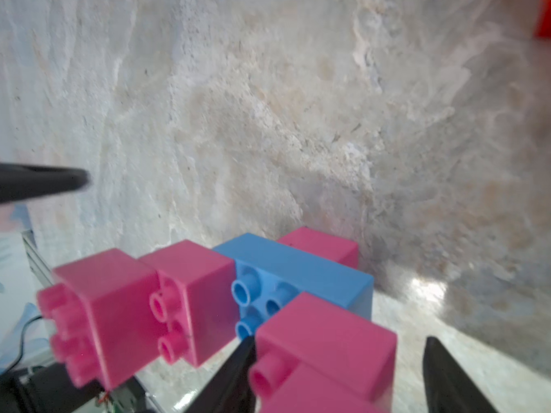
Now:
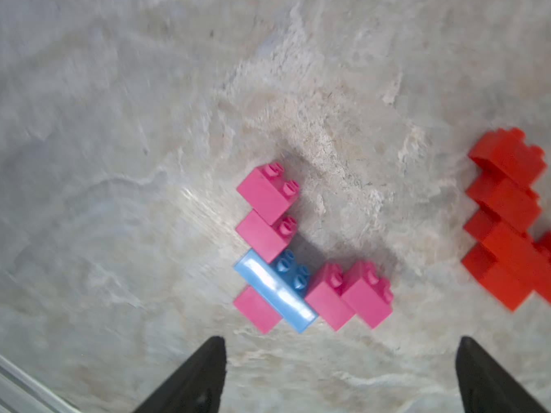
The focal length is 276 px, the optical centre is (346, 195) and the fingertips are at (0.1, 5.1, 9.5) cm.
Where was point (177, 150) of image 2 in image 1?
[172, 204]
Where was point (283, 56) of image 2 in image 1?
[188, 41]
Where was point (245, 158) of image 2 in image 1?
[210, 183]
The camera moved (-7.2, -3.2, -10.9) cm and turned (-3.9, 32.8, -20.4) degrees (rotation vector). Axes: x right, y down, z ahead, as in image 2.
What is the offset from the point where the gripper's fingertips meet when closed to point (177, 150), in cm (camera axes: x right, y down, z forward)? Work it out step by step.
In image 1: (172, 204)
Lens distortion: small
Corrected for the turn = (172, 204) rotated by (3.9, -32.8, 20.4) degrees = (-221, 14)
Parallax in x = -221 - 177 = -398 px
Pixels from centre = -221 - 346 = -567 px
Depth = (focal length * move right - pixels from centre * move ahead) / parallax = (276 * (-7.2) - (-567) * (-10.9)) / (-398) = (-1987.2 - 6180.3) / (-398) = -8167.5 / (-398) = 20.5 cm
Right of the camera: about -12.5 cm
Down from the camera: about -3.1 cm
From the fingertips = (right, down, depth) - fingertips = (-12.5, -3.1, 20.5) - (0.1, 5.1, 9.5) = (-12.6, -8.2, 11.0) cm
Is that point where the fingertips would close? no
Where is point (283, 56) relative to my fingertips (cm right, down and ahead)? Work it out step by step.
In image 1: (188, 41)
Lens distortion: small
Corrected for the turn = (188, 41) rotated by (3.9, -32.8, 20.4) degrees = (-41, -238)
Parallax in x = -41 - 283 = -324 px
Pixels from centre = -41 - 346 = -387 px
Depth = (focal length * move right - pixels from centre * move ahead) / parallax = (276 * (-7.2) - (-387) * (-10.9)) / (-324) = (-1987.2 - 4218.3) / (-324) = -6205.5 / (-324) = 19.2 cm
Right of the camera: about -4.4 cm
Down from the camera: about -9.0 cm
From the fingertips = (right, down, depth) - fingertips = (-4.4, -9.0, 19.2) - (0.1, 5.1, 9.5) = (-4.5, -14.1, 9.7) cm
Is that point where the fingertips would close? no
